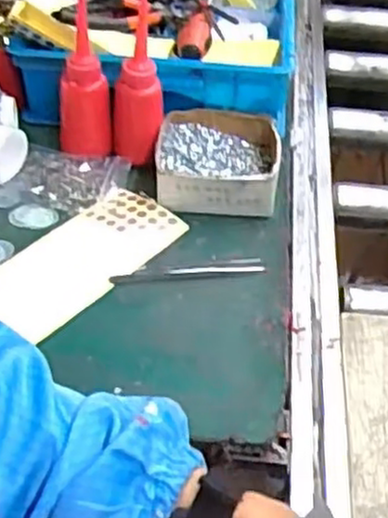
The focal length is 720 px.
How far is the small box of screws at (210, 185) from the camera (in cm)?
68.1
